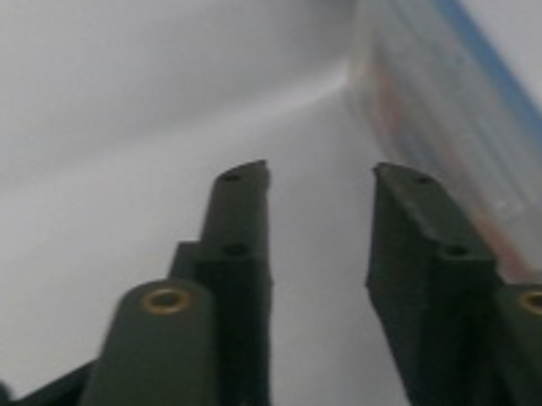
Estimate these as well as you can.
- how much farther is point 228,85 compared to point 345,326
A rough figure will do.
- Just about 4 cm.
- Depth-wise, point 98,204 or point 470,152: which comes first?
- Point 470,152 is nearer.
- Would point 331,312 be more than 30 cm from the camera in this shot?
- no
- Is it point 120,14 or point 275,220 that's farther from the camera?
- Point 120,14 is more distant.
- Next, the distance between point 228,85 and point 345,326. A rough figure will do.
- roughly 9 cm
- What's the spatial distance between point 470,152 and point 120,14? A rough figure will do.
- Just about 14 cm.
